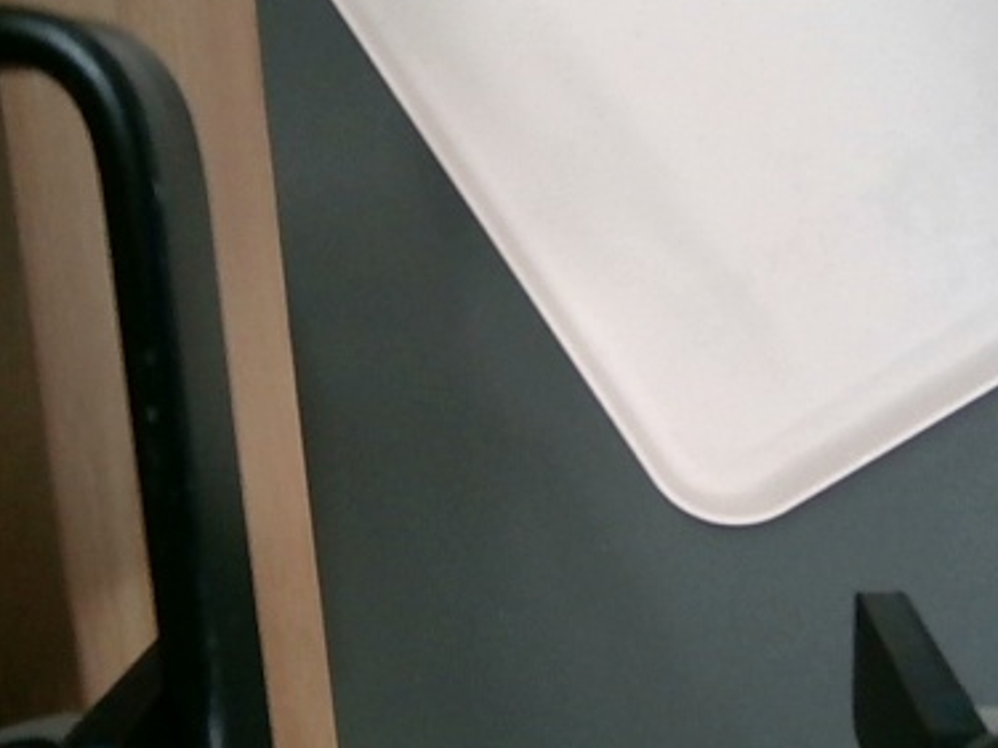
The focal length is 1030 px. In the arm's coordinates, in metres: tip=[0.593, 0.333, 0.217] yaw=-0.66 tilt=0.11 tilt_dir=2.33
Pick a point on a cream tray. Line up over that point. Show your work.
Cream tray: pixel (807, 19)
Going straight down, the gripper lands at: (651, 333)
Error right in the picture ≈ 0.056 m
Error up in the picture ≈ 0.112 m
Picture right, in the arm's axes = (cos(yaw), sin(yaw)) = (cos(-0.66), sin(-0.66)) = (0.790, -0.613)
Picture up, in the arm's axes = (-sin(yaw), cos(yaw)) = (0.613, 0.790)
Move = error right × picture right + error up × picture up = 0.056 × (0.790, -0.613) + 0.112 × (0.613, 0.790) = (0.113, 0.054) m
Target = tip + move = (0.593, 0.333) + (0.113, 0.054) = (0.706, 0.387) m
Distance to move = √(0.113² + 0.054²) = 0.125 m
Already lined up (within 0.02 m)? 0.125 ≥ 0.02, so no
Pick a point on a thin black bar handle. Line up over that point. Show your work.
Thin black bar handle: pixel (182, 419)
Going straight down, the gripper lands at: (651, 333)
Error right in the picture ≈ -0.032 m
Error up in the picture ≈ 0.041 m, ignoring height (the point only appears below the landing spot because of the viewpoint)
Picture right, in the arm's axes = (cos(yaw), sin(yaw)) = (cos(-0.66), sin(-0.66)) = (0.790, -0.613)
Picture up, in the arm's axes = (-sin(yaw), cos(yaw)) = (0.613, 0.790)
Move = error right × picture right + error up × picture up = -0.032 × (0.790, -0.613) + 0.041 × (0.613, 0.790) = (0.000, 0.052) m
Target = tip + move = (0.593, 0.333) + (0.000, 0.052) = (0.593, 0.385) m
Distance to move = √(0.000² + 0.052²) = 0.052 m
Already lined up (within 0.02 m)? 0.052 ≥ 0.02, so no
